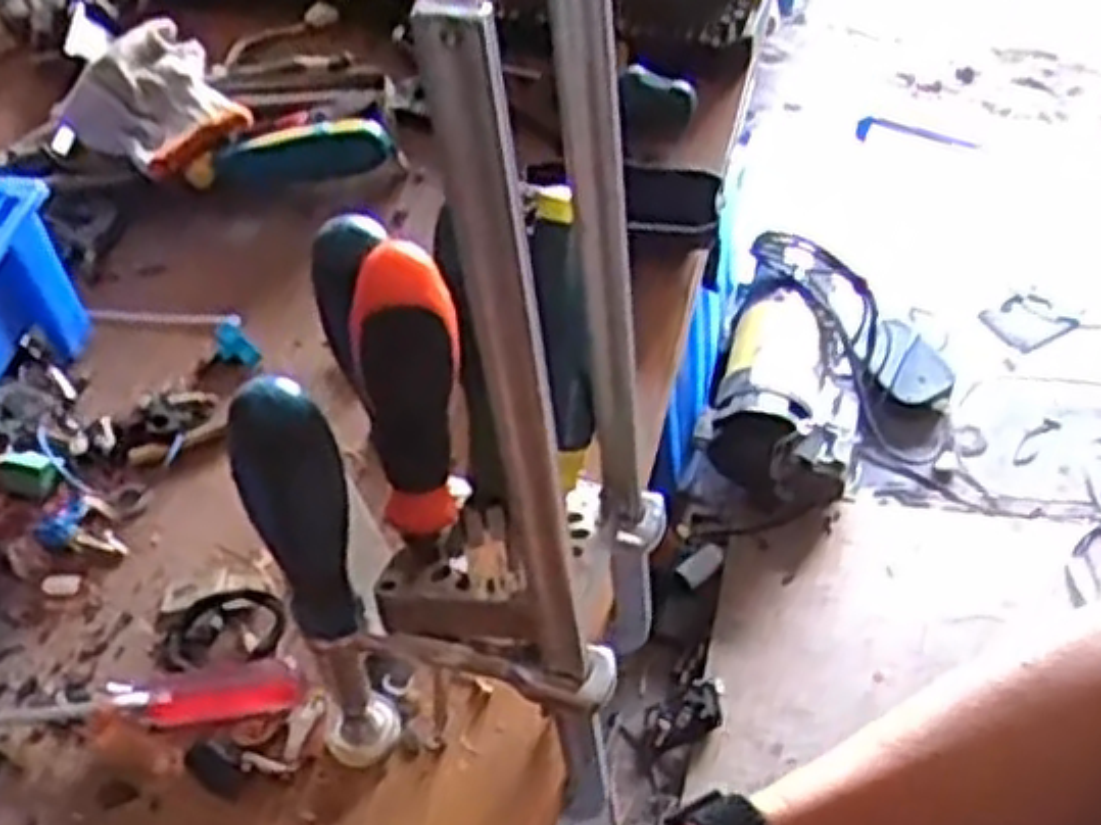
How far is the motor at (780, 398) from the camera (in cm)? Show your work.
Endpoints: (780, 286), (780, 509)
True size ≈ 27.1 cm
Size in the image = 509 − 286 = 223 px
Focal length ≈ 1260 px
Distance = focal length × true size ÷ size in the image = 1260 × 27.1 ÷ 223 = 153.1 cm
